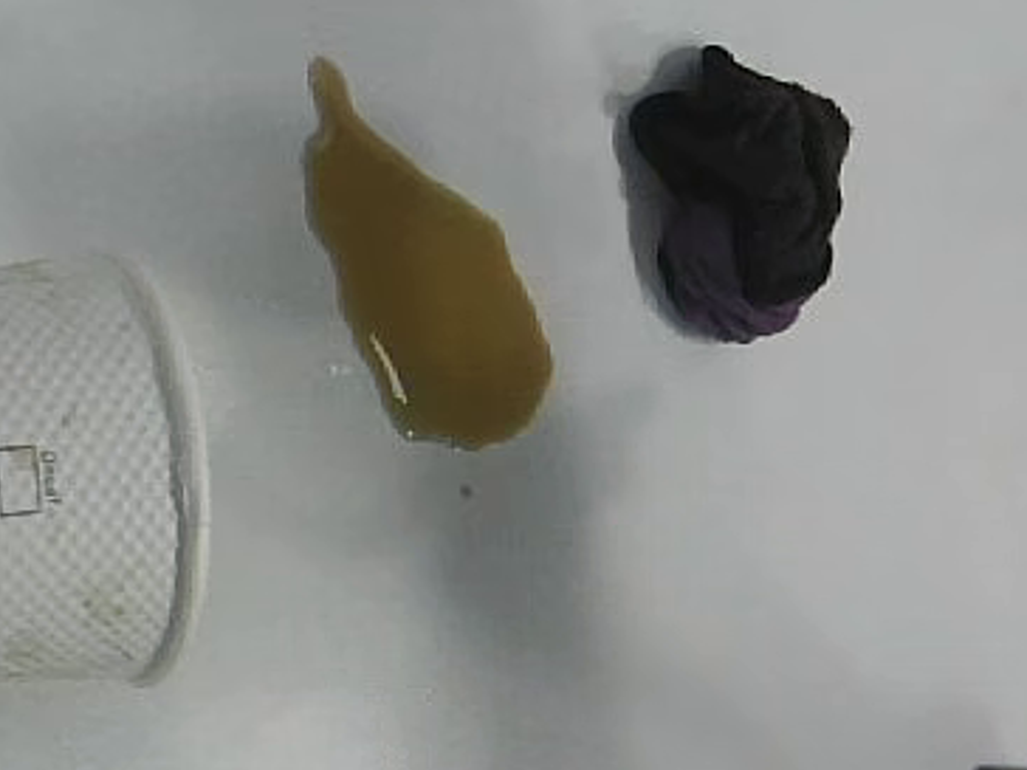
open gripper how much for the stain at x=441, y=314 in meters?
Looks like 0.046 metres.
